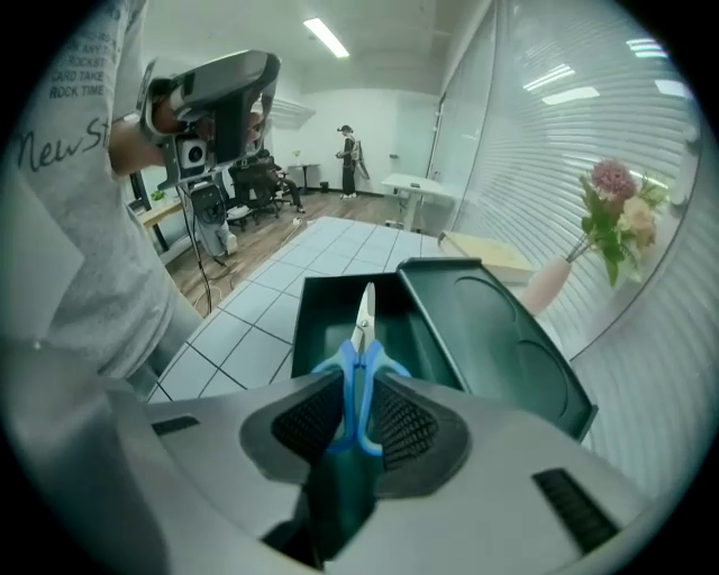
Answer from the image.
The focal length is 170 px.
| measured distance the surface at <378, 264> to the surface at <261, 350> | 0.25 meters |
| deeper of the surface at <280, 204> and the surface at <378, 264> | the surface at <280, 204> |
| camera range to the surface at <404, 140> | 3.01 meters |
